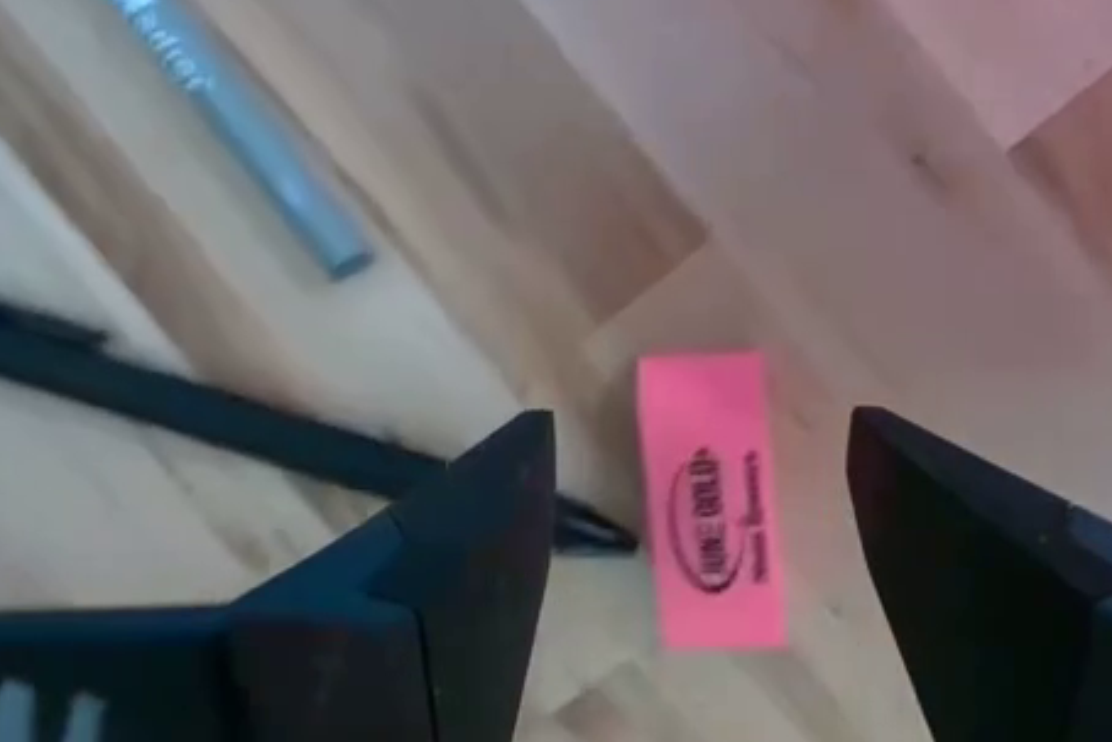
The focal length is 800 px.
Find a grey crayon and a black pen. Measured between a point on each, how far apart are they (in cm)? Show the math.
Grey crayon: at (194, 72), depth ≈ 13.1 cm
Black pen: at (206, 415), depth ≈ 13.8 cm
Offset across the image ≈ 5.8 cm
Depth offset = 13.8 - 13.1 = 0.7 cm
Straight-line distance = √(offset across the image² + depth offset²) = √(5.8² + 0.7²) = 5.8 cm
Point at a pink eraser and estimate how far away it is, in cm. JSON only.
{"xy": [706, 503], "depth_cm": 13.3}
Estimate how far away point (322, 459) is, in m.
0.14
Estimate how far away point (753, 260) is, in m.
0.13
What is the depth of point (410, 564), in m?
0.06
